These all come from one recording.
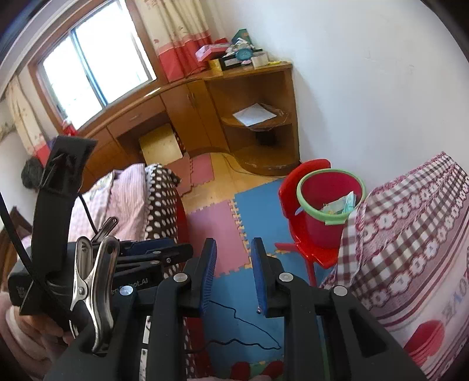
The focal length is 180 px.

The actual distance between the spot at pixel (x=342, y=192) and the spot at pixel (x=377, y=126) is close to 31 centimetres.
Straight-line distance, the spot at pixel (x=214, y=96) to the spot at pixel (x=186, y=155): 92 centimetres.
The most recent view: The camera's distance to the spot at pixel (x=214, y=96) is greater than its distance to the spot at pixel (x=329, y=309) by 107 centimetres.
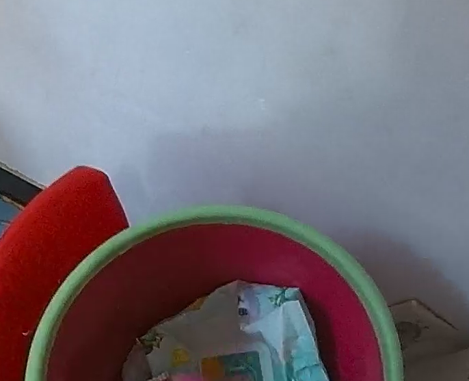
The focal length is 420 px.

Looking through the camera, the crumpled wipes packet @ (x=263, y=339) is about 32 centimetres away.
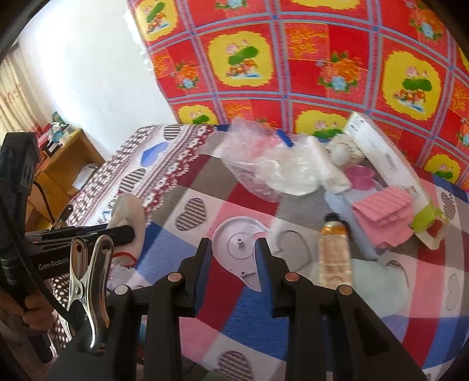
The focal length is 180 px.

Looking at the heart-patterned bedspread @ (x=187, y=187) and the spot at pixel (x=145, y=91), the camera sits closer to the heart-patterned bedspread @ (x=187, y=187).
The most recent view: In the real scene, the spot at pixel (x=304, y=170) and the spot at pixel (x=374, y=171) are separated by 12 centimetres, point to point.
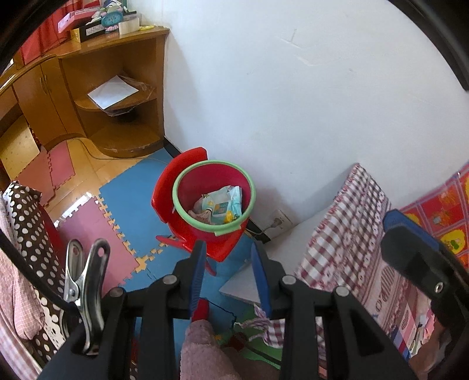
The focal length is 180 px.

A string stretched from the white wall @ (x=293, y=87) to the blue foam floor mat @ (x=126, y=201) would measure 100 centimetres.
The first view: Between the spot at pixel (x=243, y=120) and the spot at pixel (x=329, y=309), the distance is 121 centimetres.
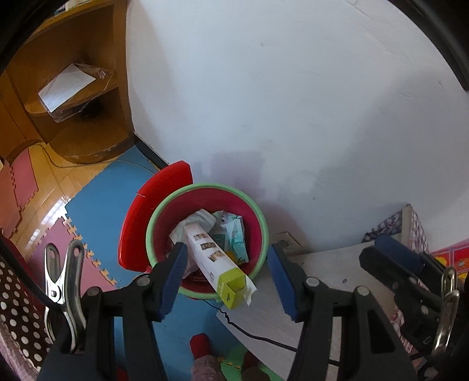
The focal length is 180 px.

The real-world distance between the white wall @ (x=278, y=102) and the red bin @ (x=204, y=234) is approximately 30 centimetres.
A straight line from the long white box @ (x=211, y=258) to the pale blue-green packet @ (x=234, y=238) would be 11 centimetres long.
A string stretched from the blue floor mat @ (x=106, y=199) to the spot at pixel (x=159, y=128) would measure 45 centimetres.
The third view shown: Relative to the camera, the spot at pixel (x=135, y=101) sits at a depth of 44 centimetres.
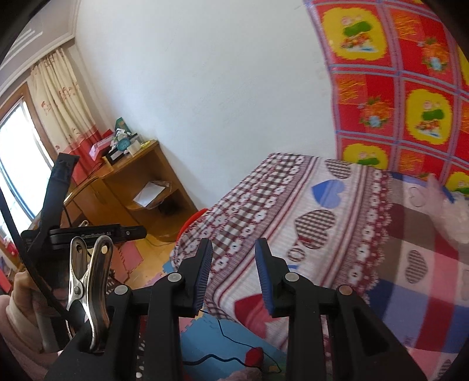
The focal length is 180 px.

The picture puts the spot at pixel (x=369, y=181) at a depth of 30 centimetres.
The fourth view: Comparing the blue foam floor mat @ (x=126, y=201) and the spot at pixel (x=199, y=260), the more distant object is the blue foam floor mat @ (x=126, y=201).
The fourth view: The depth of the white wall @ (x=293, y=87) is 37 centimetres.
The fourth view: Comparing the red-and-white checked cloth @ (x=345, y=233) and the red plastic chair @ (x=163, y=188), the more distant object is the red plastic chair.
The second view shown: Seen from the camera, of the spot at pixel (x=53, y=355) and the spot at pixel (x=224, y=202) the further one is the spot at pixel (x=224, y=202).
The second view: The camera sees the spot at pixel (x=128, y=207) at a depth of 59 centimetres.
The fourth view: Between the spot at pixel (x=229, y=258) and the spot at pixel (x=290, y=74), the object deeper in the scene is the spot at pixel (x=229, y=258).
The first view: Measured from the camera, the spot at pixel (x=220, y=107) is 121 centimetres away.
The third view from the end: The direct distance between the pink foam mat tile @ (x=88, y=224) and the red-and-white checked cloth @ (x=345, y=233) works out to 118 centimetres.
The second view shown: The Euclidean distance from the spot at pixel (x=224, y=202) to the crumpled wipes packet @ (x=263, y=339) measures 19 centimetres.
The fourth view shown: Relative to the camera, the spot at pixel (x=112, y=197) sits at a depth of 93 centimetres.
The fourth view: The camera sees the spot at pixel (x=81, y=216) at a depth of 83 centimetres.
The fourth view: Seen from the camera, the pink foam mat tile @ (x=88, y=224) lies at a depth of 83 centimetres.
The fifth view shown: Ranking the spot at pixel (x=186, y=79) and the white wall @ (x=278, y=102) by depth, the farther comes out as the spot at pixel (x=186, y=79).
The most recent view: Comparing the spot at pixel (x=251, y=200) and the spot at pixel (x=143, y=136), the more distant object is the spot at pixel (x=143, y=136).
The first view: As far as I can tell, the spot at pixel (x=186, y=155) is 192 centimetres from the camera.
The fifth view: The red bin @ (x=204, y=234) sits 38 centimetres from the camera.
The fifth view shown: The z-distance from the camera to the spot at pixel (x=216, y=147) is 48 centimetres.
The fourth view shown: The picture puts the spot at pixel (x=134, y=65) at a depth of 67 centimetres.
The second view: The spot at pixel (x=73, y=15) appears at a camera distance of 34 centimetres.
